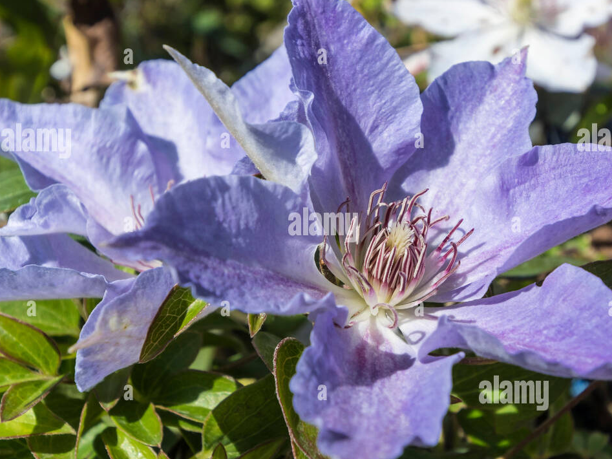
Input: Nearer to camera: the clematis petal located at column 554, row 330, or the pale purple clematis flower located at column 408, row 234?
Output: the clematis petal
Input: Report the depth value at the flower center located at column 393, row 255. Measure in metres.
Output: 0.298m
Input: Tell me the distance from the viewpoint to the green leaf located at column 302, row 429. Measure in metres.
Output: 0.266m
